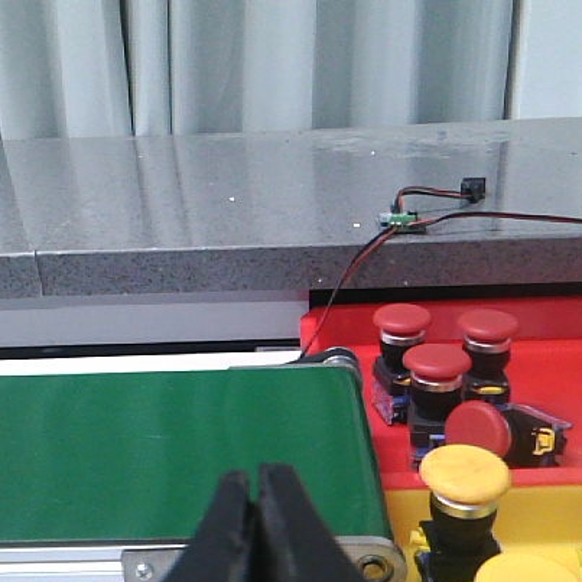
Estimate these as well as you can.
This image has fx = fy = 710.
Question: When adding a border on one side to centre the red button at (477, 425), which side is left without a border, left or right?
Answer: Left

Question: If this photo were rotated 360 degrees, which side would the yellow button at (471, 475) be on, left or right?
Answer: Right

